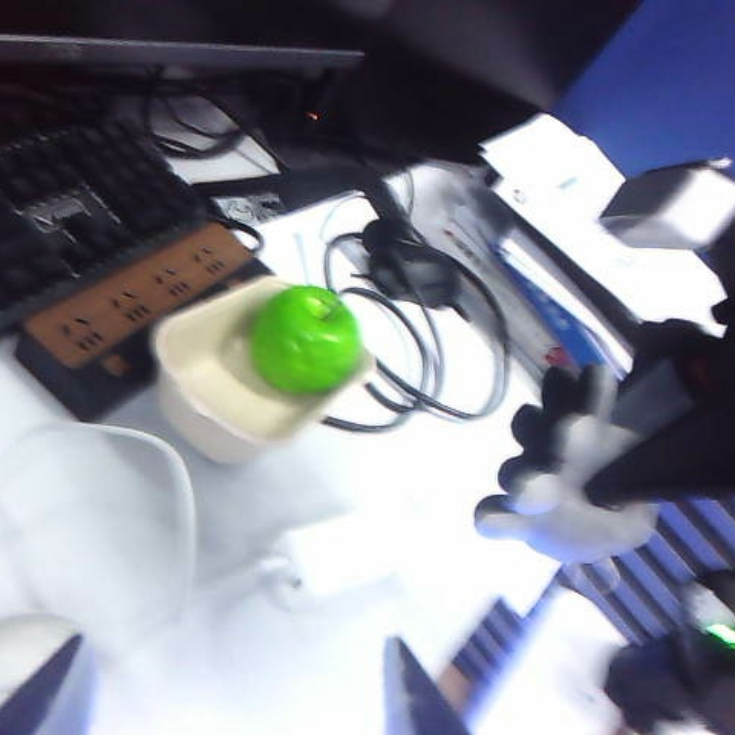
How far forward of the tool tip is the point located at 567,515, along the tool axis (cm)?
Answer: 15.8
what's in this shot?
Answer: A cluttered white desk with a green apple in a container, a power strip, a keyboard, loose cables and a robotic hand on the right, with gripper tips at the bottom edge.
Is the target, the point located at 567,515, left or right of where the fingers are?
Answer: right
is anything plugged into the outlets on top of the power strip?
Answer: No, the outlets on its top face look empty.
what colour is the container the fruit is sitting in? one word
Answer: Beige
